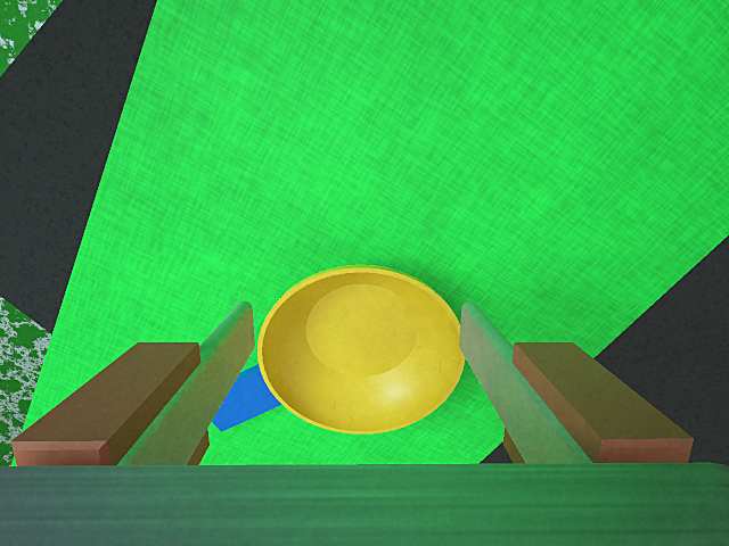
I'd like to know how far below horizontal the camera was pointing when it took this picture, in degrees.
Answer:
63
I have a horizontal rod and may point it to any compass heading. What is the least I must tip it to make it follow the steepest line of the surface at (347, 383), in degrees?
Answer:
36
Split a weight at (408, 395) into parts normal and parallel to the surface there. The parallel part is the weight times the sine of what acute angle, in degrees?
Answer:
50
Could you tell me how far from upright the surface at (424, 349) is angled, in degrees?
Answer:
53
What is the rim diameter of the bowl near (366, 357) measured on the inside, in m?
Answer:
0.117
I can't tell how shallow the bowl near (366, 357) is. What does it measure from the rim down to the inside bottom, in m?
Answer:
0.028
